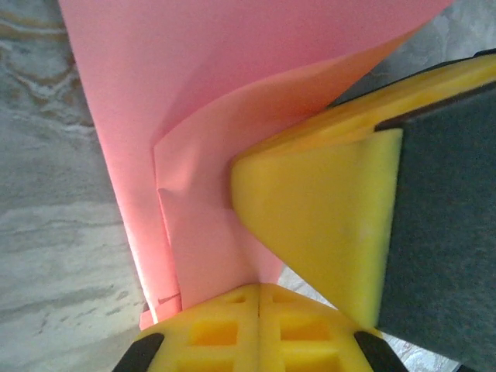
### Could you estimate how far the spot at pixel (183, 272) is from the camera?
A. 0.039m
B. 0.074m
B. 0.074m

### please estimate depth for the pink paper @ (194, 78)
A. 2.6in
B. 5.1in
A. 2.6in

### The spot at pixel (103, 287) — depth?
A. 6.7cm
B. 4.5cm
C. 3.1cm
A. 6.7cm

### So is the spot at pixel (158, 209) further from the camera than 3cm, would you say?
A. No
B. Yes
B. Yes

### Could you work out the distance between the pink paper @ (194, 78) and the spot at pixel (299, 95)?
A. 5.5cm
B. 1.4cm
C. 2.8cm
C. 2.8cm

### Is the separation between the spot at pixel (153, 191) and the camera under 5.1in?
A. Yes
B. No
A. Yes

